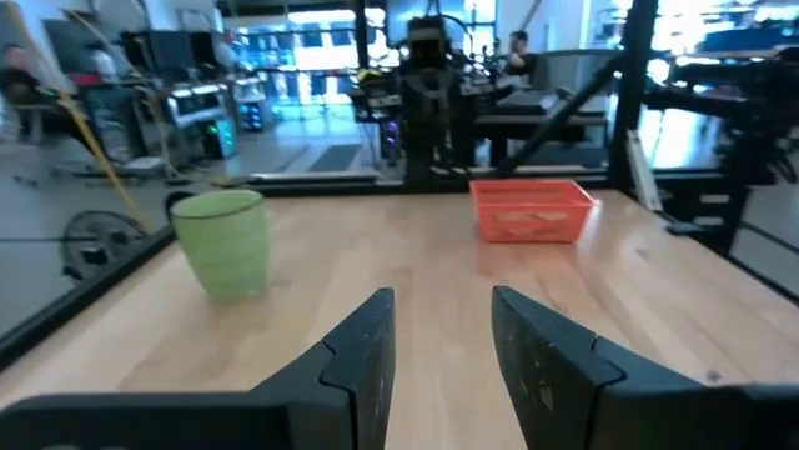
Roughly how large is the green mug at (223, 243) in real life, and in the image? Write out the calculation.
Physical size ≈ 12.2 cm
Edges: (213, 191), (234, 298)
Size in pixels = √((234 − 213)² + (298 − 191)²) = 109 px
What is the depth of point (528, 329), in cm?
8.1
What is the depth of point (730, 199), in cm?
72.6
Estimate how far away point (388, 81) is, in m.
0.556
